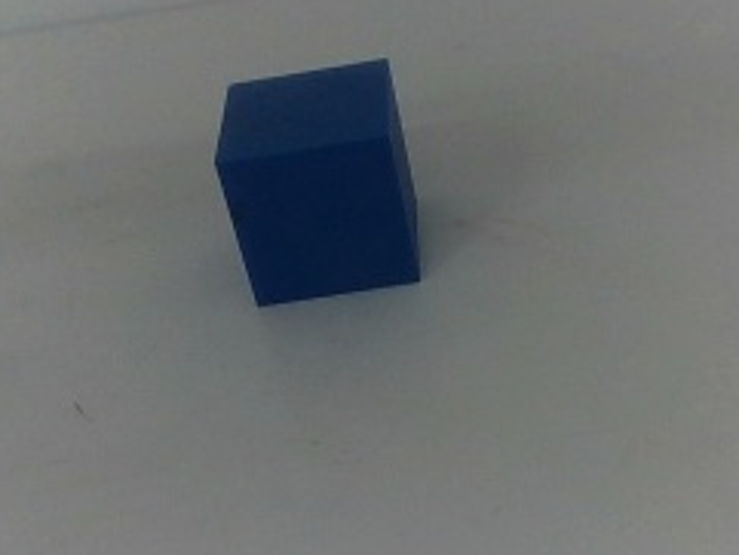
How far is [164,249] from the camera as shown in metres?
0.47

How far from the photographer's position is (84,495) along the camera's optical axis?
0.37 meters

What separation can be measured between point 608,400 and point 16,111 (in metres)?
0.32

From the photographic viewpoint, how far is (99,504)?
36.1 centimetres

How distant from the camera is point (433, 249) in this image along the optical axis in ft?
1.43

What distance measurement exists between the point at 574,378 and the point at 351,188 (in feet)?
0.28

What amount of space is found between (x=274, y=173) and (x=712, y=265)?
0.13m

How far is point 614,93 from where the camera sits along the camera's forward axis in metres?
0.50

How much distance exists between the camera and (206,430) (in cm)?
37.9

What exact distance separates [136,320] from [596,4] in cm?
24.7

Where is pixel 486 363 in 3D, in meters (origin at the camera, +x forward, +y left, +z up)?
(0.382, -0.032, -0.024)

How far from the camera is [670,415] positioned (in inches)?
13.70

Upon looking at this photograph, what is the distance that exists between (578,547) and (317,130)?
0.15m

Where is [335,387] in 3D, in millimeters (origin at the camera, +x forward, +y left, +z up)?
(386, 9, -31)

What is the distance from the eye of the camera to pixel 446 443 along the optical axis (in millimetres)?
356

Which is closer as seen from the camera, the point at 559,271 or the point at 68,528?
the point at 68,528

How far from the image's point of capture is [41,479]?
374 mm

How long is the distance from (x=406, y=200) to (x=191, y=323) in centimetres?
7.6

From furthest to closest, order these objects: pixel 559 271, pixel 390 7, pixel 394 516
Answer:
pixel 390 7
pixel 559 271
pixel 394 516

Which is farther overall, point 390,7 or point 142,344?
point 390,7

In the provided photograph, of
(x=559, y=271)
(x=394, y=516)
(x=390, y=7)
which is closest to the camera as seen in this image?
(x=394, y=516)

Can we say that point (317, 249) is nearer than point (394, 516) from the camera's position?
No

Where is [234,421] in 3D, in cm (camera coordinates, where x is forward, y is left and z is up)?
(38.1, 3.7, -4.0)
